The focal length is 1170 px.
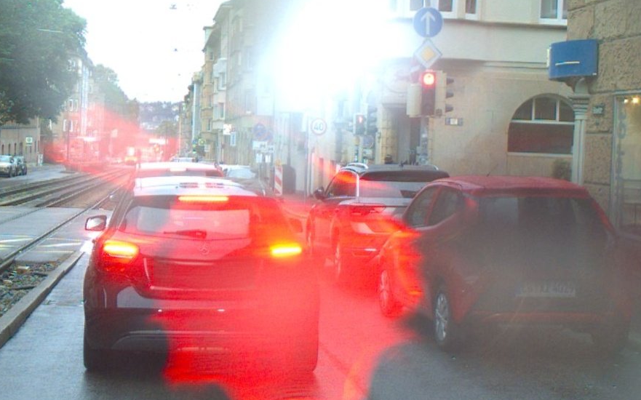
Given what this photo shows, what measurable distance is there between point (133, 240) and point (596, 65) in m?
12.6

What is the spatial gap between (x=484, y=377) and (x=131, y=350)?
105 inches

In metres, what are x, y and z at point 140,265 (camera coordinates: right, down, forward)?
(-1.29, 0.45, 8.37)

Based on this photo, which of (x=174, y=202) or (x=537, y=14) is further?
(x=537, y=14)

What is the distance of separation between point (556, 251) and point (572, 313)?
505 millimetres

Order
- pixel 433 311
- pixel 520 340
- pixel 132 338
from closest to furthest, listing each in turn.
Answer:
1. pixel 132 338
2. pixel 520 340
3. pixel 433 311

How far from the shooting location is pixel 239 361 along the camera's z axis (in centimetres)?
838

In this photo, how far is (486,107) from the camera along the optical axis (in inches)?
1416

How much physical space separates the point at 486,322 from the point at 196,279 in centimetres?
313

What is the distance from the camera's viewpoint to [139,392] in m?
8.06

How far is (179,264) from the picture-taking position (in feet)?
27.3

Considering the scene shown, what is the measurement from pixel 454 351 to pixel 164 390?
9.68 ft

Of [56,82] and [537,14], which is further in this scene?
[56,82]

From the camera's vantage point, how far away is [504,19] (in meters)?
36.0

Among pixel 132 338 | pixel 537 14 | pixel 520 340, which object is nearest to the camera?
pixel 132 338

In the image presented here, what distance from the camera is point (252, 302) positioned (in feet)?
27.6

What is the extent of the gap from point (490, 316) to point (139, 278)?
3200 millimetres

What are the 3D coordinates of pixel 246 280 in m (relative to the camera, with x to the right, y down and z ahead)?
(-0.54, 0.55, 8.41)

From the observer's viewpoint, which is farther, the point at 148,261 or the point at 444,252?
the point at 444,252

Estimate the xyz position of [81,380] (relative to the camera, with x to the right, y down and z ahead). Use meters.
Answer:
(-1.69, 1.22, 8.24)

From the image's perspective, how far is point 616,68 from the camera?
61.3 feet

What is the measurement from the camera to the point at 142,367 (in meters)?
8.70

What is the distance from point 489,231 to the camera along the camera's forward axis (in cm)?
1009
